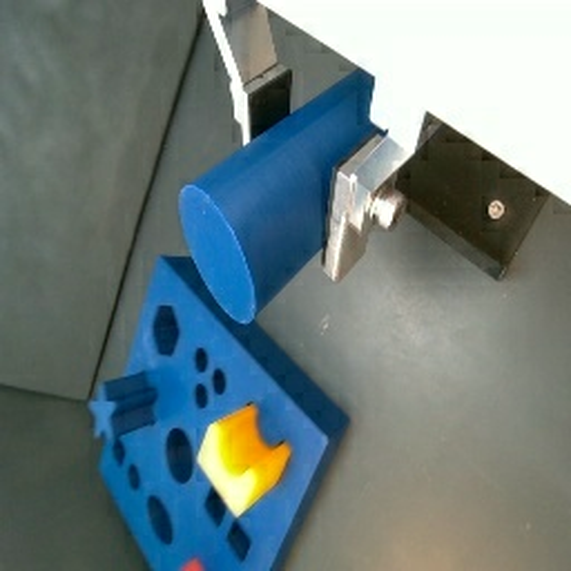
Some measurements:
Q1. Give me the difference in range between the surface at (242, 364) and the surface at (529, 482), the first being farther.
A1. Approx. 7.1 centimetres

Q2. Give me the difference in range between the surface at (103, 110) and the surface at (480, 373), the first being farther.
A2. Approx. 14.9 centimetres

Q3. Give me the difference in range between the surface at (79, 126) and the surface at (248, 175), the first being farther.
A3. Approx. 29.4 centimetres

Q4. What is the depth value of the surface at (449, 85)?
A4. Approx. 6.9 centimetres

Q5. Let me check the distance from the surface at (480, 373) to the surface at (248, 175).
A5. Approx. 22.9 centimetres

